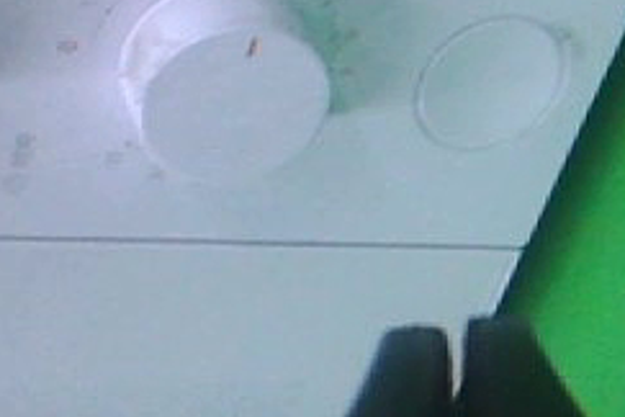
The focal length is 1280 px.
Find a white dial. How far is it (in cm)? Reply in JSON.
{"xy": [225, 78], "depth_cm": 23.0}
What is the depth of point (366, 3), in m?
0.252
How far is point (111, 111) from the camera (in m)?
0.244
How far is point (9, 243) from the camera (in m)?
0.254
